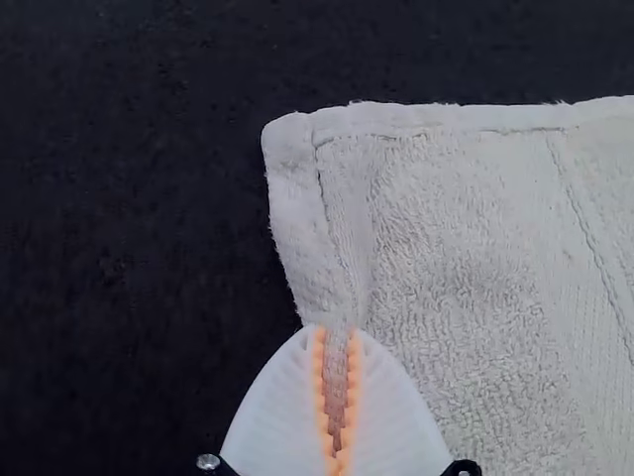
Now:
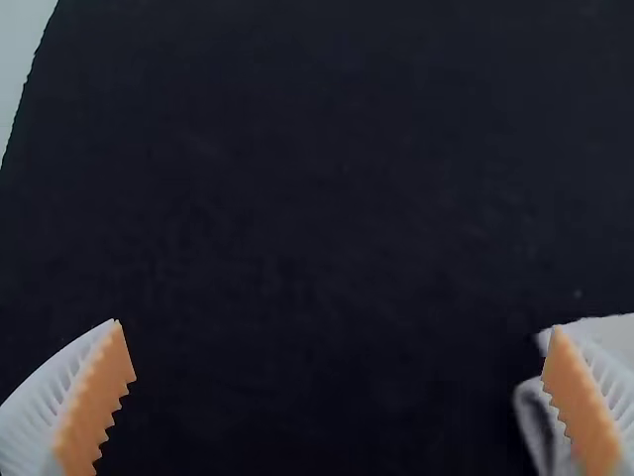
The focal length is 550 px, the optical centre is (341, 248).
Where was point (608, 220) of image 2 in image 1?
out of view
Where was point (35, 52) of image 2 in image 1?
out of view
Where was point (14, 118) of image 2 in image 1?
out of view
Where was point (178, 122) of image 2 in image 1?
out of view
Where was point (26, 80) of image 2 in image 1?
out of view
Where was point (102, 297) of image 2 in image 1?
out of view
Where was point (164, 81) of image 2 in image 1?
out of view
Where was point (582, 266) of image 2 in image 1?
out of view
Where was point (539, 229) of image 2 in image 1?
out of view
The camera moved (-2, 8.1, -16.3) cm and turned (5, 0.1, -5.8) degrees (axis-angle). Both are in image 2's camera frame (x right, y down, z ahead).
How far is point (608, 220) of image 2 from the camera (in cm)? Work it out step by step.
Same point in image 1: out of view, so can't triangulate
Depth ≈ 27.3 cm
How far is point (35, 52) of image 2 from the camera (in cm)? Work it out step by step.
Same point in image 1: out of view, so can't triangulate
Depth ≈ 30.2 cm
